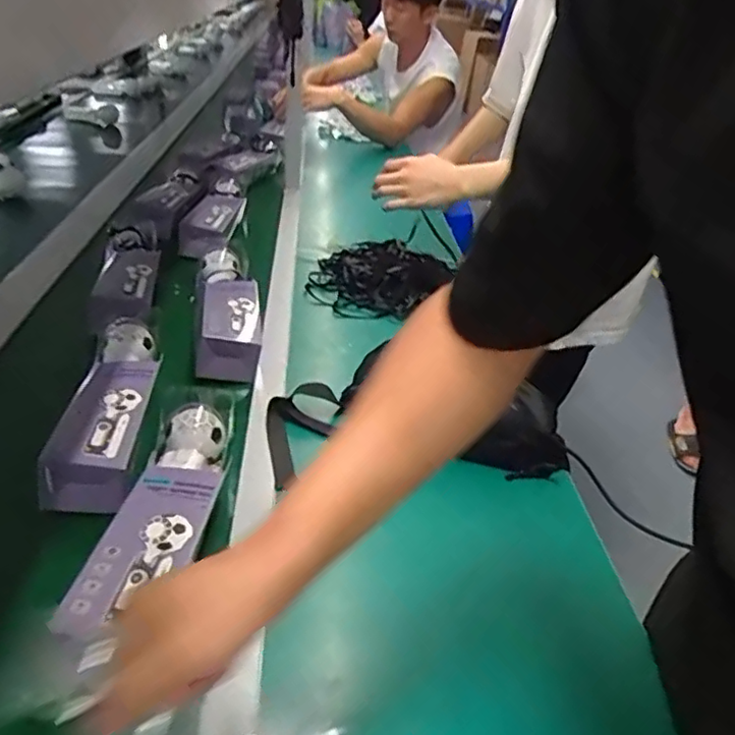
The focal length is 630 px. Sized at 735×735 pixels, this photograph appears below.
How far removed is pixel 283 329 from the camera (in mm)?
971

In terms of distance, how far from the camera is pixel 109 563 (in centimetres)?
50.4

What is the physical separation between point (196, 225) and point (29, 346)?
38.3 centimetres

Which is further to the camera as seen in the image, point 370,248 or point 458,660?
point 370,248

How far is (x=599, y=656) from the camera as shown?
22.49 inches

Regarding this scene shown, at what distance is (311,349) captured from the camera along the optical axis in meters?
0.930

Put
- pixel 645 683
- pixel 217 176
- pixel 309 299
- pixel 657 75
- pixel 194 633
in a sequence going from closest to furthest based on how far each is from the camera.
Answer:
pixel 657 75
pixel 194 633
pixel 645 683
pixel 309 299
pixel 217 176

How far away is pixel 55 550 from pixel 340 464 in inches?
15.14

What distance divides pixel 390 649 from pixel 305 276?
0.691 meters

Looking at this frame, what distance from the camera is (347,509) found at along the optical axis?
1.257ft

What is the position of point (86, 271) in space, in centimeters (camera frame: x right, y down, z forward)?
(-47.7, -16.3, 105.9)

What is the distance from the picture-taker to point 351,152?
6.663 ft

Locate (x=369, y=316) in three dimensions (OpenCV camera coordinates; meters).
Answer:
(0.003, -0.084, 1.025)

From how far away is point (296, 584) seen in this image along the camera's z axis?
14.66 inches

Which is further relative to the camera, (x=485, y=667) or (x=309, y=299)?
(x=309, y=299)

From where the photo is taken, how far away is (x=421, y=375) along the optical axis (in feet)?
1.385

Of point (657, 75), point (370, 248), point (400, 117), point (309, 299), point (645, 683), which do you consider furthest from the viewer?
point (400, 117)

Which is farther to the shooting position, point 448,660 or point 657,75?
point 448,660

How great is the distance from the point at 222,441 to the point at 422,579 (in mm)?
263

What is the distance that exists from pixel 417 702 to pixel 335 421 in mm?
360

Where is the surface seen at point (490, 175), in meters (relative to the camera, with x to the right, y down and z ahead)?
(0.189, -0.296, 0.964)

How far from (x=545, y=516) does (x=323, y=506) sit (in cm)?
41.3

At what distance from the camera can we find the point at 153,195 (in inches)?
48.83
